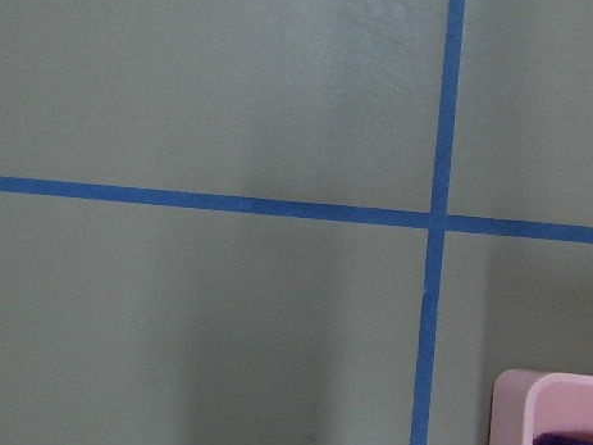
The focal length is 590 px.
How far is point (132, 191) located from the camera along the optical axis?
1.279 feet

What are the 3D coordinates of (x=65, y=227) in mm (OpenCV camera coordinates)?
(-151, 3, 392)

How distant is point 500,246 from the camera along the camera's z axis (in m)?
0.360

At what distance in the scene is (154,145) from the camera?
1.287 feet

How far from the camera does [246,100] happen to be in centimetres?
38.9

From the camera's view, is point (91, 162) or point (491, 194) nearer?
point (491, 194)

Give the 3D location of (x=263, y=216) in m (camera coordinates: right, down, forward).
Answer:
(-0.021, -0.004, 0.378)

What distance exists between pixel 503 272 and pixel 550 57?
0.455 ft

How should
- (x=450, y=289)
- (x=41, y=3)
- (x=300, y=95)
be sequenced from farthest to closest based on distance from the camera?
(x=41, y=3), (x=300, y=95), (x=450, y=289)

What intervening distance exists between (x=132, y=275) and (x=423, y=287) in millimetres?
185

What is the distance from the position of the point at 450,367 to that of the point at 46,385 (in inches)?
10.02

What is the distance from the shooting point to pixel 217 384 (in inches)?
14.49

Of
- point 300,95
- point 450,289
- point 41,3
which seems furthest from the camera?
point 41,3

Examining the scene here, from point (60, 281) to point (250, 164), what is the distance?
5.70 inches

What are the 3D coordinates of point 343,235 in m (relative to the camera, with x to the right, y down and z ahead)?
(0.030, 0.008, 0.371)

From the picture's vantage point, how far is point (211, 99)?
392mm

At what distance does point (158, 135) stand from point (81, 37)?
0.290 ft

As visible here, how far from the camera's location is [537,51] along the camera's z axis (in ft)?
1.222

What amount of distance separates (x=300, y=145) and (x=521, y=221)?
14.6 centimetres

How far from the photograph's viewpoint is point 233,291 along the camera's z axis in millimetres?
374

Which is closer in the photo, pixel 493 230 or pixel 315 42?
pixel 493 230

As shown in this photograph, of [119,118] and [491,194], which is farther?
[119,118]

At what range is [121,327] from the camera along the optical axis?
379 millimetres
